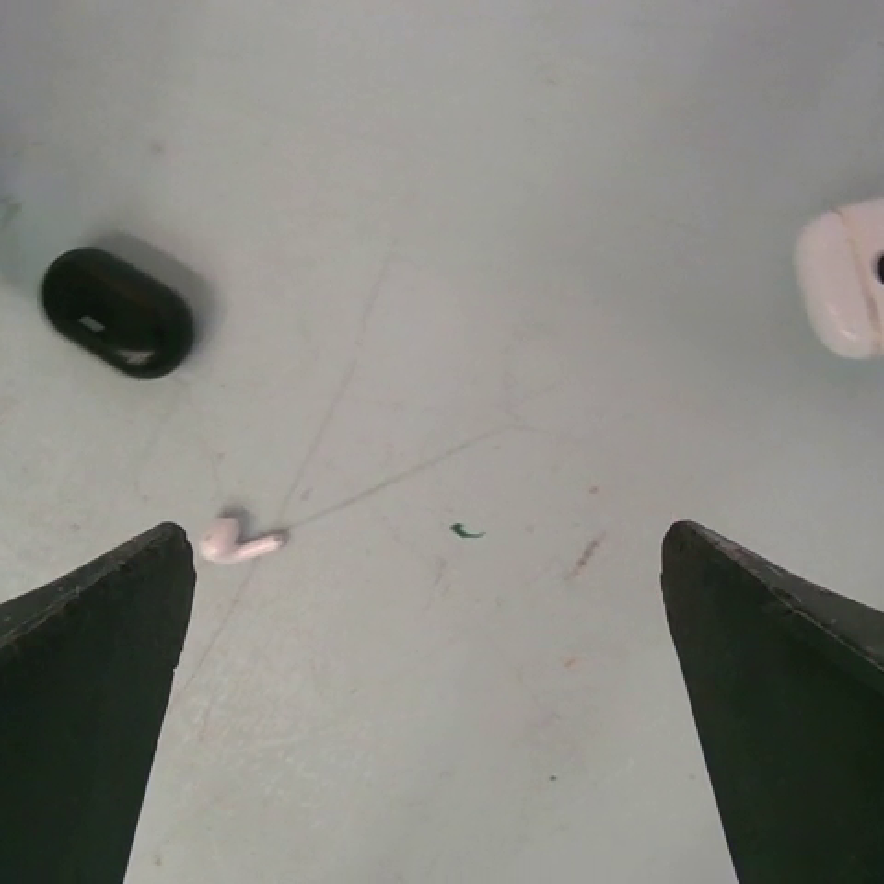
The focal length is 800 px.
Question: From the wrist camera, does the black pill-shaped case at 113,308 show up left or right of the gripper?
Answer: Left

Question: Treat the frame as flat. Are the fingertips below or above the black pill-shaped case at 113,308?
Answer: Below

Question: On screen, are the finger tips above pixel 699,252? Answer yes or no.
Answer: No

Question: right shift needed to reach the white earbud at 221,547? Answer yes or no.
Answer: No

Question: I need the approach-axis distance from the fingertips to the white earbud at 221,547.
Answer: 0.086 m

